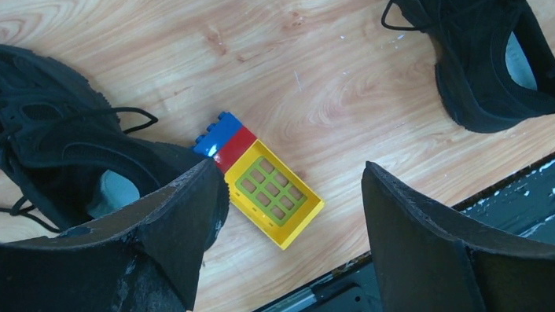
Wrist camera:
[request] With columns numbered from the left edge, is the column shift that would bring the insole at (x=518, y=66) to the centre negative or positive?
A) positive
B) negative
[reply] B
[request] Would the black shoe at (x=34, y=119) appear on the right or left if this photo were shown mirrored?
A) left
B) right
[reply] B
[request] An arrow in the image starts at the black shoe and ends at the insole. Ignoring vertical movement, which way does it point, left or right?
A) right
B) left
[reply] A
